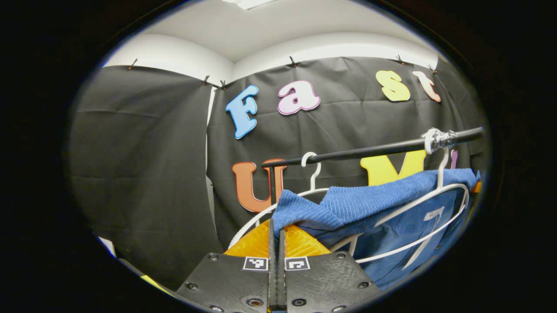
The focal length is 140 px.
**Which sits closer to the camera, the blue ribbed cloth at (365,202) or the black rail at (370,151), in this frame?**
the blue ribbed cloth

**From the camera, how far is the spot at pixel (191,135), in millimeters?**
It's roughly 621 mm from the lens.

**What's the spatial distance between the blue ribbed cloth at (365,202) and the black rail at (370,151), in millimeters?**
Around 98 mm, point to point.

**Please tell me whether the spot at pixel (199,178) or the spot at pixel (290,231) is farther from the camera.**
The spot at pixel (199,178) is more distant.

